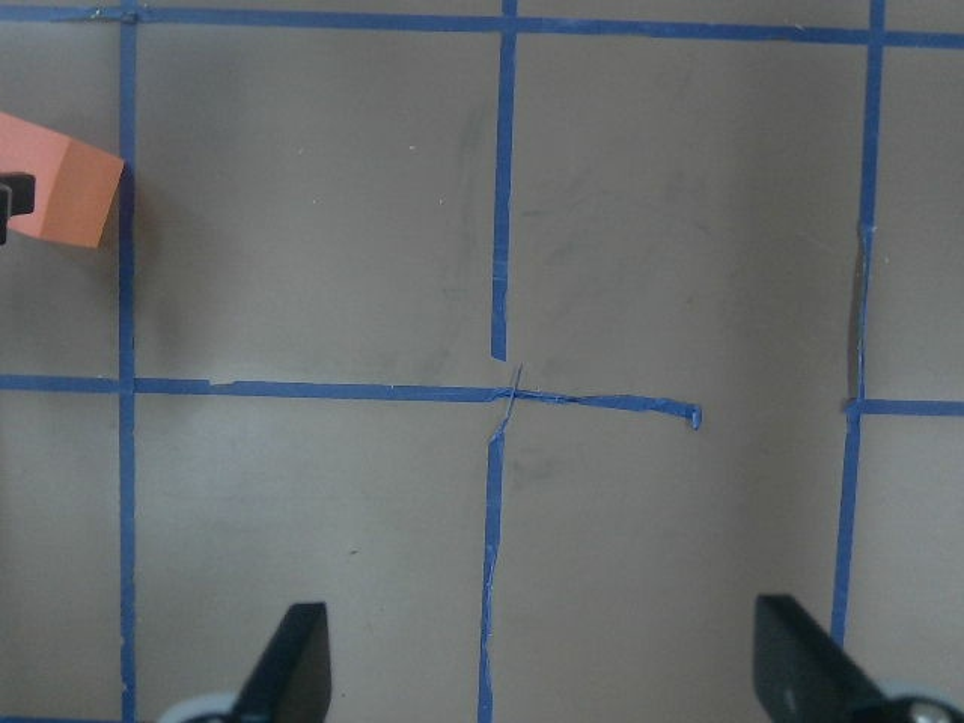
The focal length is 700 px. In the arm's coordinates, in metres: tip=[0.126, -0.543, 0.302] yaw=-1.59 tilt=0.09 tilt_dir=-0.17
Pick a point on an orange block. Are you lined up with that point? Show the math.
Orange block: pixel (79, 176)
Where the gripper would land: (501, 446)
Offset right in the image ~ -0.244 m
Offset up in the image ~ 0.171 m
Image right, in the arm's axes = (cos(yaw), sin(yaw)) = (cos(-1.59), sin(-1.59)) = (-0.019, -1.000)
Image up, in the arm's axes = (-sin(yaw), cos(yaw)) = (1.000, -0.019)
Move = offset right * image right + offset up * image up = -0.244 * (-0.019, -1.000) + 0.171 * (1.000, -0.019) = (0.176, 0.241) m
Target = tip + move = (0.126, -0.543) + (0.176, 0.241) = (0.302, -0.302) m
Length of the move = sqrt(0.176**2 + 0.241**2) = 0.298 m
Lined up (within 0.02 m)? 0.298 >= 0.02, so no
